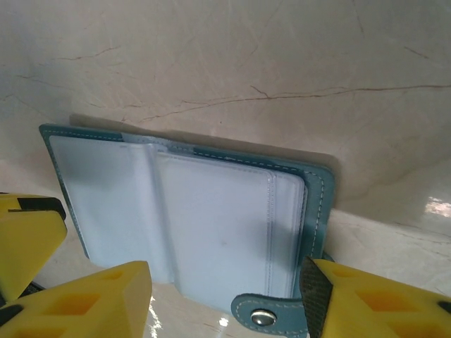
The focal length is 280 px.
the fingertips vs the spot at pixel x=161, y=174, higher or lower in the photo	lower
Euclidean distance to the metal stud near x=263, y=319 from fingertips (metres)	0.028
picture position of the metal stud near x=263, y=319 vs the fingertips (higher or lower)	lower
